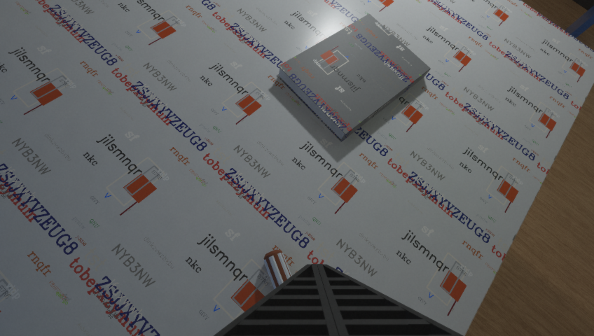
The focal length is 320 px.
Operator: how far do the fingers have to go forward to get to the book
Give it in centimeters. Number only.
Robot: 34.2
Operator: Question for the scene: gripper goes 50 cm ahead in its facing direction — is pixel [327, 122] still beyond it? (Y/N)
Robot: N
Operator: Measure how far the screwdriver is from the gripper's fingertips. Give it in centimeters. Number only.
Robot: 21.5
Operator: how do i move the hand so it points straight at the book, left/right and up/down
Give it in centimeters.
Robot: 8.0 right, 12.8 up
Operator: how far away is pixel [258, 221] from the camera in this shot
Give it in centimeters. Number only.
Robot: 35.8
Operator: Pixel [50, 193]: left or right of the hand?
Robot: left
Operator: Find the distance between pixel [50, 193] and the camera. Give it in centimeters. Number only.
Robot: 33.0
